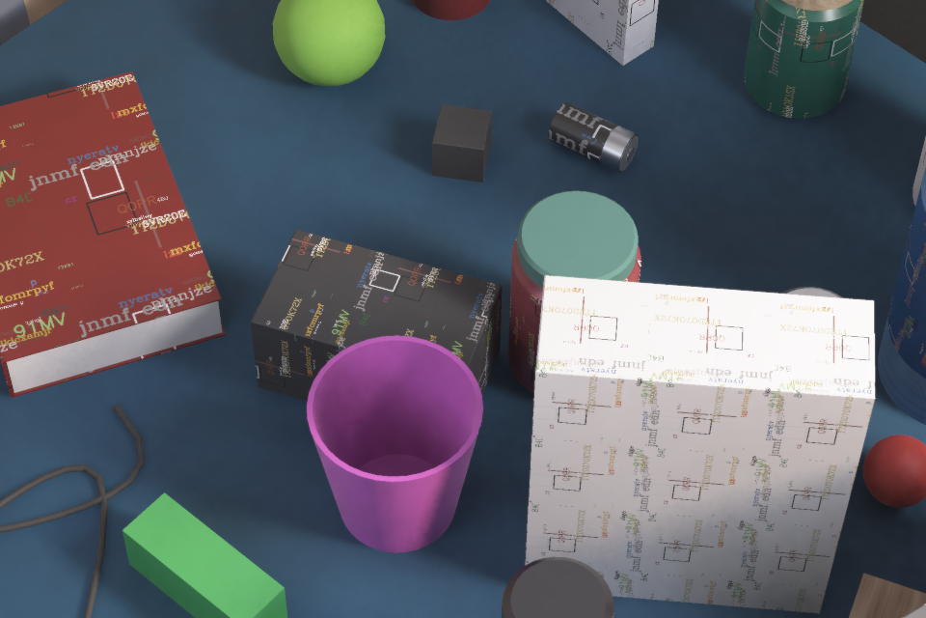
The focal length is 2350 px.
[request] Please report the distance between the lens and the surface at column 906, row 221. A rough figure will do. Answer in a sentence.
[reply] The surface at column 906, row 221 is at a depth of 1.4 meters.
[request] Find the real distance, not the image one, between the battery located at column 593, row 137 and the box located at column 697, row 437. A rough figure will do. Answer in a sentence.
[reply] The Euclidean distance from the battery located at column 593, row 137 to the box located at column 697, row 437 measures 0.3 meters.
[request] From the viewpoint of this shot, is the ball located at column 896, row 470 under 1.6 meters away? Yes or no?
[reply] yes
